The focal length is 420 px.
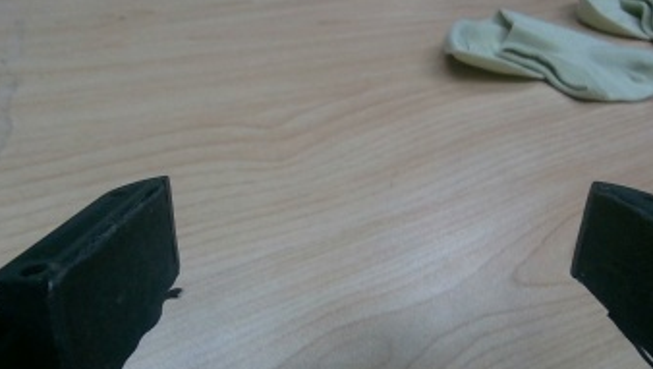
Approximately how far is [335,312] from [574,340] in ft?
0.257

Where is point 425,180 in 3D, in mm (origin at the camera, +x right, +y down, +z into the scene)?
(44, -2, 186)

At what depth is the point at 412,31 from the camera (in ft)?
0.985

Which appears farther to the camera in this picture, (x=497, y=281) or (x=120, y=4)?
(x=120, y=4)

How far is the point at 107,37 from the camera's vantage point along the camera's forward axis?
0.277 metres

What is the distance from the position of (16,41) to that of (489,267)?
30.6 centimetres

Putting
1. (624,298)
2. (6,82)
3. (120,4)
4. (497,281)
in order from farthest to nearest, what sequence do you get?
1. (120,4)
2. (6,82)
3. (497,281)
4. (624,298)

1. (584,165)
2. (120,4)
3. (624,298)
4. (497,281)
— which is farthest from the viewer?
(120,4)

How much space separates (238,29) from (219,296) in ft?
0.689

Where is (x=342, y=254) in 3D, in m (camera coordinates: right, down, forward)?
(0.006, 0.026, 0.155)

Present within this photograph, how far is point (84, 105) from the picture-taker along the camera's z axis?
21.8 centimetres

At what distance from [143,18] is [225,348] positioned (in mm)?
262

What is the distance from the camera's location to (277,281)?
0.146 m

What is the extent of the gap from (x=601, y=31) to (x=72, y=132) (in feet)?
1.205

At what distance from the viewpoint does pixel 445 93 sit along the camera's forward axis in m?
0.240

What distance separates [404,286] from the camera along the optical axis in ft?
0.478

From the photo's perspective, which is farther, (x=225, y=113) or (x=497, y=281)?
(x=225, y=113)

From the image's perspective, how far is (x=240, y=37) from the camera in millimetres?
283

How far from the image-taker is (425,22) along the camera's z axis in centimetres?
31.5

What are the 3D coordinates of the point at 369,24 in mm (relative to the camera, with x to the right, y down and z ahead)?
(32, -118, 307)

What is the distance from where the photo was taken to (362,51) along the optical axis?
27.5 centimetres

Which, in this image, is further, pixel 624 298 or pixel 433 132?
pixel 433 132
